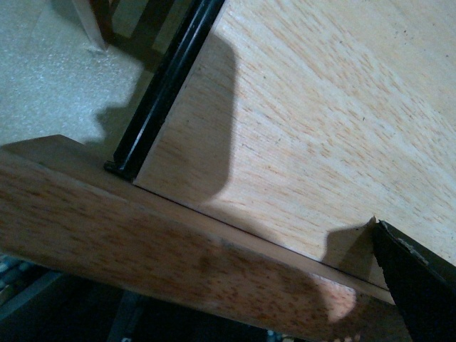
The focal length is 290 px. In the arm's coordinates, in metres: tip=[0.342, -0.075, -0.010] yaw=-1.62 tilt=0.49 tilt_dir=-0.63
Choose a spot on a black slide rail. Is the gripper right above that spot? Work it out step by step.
Black slide rail: at (167, 79)
Spot straight below the gripper: (252, 234)
Error right in the picture ≈ -0.031 m
Error up in the picture ≈ 0.049 m
Picture right, in the arm's axes = (cos(yaw), sin(yaw)) = (cos(-1.62), sin(-1.62)) = (-0.049, -0.999)
Picture up, in the arm's axes = (-sin(yaw), cos(yaw)) = (0.999, -0.049)
Move = error right × picture right + error up × picture up = -0.031 × (-0.049, -0.999) + 0.049 × (0.999, -0.049) = (0.050, 0.029) m
Goal = tip + move = (0.342, -0.075) + (0.050, 0.029) = (0.392, -0.046) m
Distance to move = √(0.050² + 0.029²) = 0.058 m
Lined up (within 0.02 m)? 0.058 ≥ 0.02, so no
